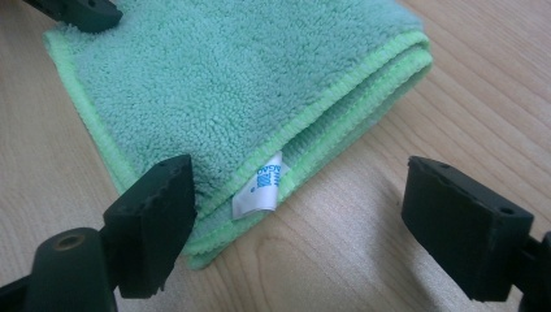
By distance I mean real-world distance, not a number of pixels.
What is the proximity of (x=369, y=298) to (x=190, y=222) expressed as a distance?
64mm

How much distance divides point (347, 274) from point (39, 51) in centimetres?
18.1

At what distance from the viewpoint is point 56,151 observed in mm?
121

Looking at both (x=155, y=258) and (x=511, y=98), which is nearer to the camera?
(x=155, y=258)

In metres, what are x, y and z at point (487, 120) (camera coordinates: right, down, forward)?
(0.091, -0.016, 0.120)

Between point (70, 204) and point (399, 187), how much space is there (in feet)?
0.42

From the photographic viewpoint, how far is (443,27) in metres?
0.14

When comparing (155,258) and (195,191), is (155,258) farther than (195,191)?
No

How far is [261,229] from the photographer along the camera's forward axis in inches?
4.12

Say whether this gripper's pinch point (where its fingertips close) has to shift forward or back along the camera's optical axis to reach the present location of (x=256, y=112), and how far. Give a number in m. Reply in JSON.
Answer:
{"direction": "back", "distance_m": 0.022}

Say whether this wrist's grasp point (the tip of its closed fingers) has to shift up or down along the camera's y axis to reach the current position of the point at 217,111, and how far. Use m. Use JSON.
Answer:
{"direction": "up", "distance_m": 0.023}

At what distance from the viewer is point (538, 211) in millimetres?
104

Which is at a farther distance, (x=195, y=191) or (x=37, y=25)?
(x=37, y=25)

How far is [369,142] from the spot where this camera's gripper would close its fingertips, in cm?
3.4

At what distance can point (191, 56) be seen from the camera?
104 millimetres

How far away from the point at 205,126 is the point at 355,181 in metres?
0.06

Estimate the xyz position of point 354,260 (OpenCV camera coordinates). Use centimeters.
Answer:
(2.8, 3.7, 9.9)

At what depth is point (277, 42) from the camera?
0.318 ft

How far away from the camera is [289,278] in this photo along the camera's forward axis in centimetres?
9.8

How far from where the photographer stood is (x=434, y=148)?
0.12 meters

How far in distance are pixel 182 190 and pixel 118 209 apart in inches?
0.77

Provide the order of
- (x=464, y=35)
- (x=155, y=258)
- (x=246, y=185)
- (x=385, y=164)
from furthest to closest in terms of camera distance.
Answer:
(x=464, y=35) → (x=385, y=164) → (x=246, y=185) → (x=155, y=258)

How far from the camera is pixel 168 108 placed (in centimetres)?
9.7

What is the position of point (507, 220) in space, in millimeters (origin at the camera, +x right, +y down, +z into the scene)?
(49, 13, 58)

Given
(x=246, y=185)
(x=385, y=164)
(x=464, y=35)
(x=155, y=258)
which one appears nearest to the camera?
(x=155, y=258)

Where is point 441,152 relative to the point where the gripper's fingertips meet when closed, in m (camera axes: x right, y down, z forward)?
(0.059, -0.010, 0.002)

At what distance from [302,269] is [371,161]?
5.0cm
